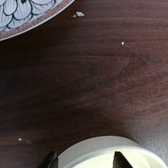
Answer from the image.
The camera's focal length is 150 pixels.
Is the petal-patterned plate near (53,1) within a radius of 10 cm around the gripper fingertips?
No
